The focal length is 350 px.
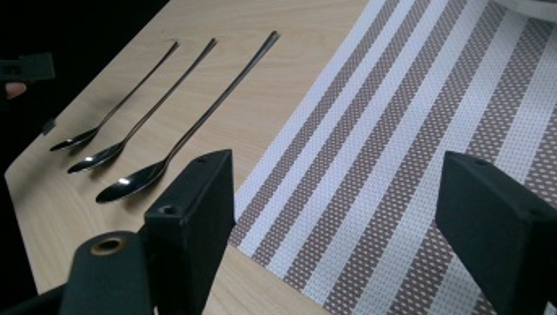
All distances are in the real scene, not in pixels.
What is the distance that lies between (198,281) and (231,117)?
188 mm

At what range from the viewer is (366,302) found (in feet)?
0.395

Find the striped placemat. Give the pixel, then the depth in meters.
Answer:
[411, 130], 0.152 meters

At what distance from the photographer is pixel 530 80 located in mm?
132

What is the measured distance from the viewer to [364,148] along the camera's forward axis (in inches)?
6.39

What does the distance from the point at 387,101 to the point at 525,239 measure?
0.121m

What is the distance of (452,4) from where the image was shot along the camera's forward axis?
0.186 metres

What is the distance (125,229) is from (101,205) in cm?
5.9

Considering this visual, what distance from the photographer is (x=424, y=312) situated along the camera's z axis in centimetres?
10.8

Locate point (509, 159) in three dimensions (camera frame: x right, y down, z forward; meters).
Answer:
(0.082, 0.001, 0.119)

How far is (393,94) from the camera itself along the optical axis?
171mm

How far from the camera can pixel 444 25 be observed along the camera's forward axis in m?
0.180

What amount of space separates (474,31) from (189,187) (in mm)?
161

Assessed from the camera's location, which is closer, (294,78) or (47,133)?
(294,78)

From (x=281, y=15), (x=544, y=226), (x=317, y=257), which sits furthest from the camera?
(x=281, y=15)

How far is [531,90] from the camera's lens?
129mm

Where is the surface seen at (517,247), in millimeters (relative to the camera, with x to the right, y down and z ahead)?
(42, 16, 60)

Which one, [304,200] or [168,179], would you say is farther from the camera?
[168,179]
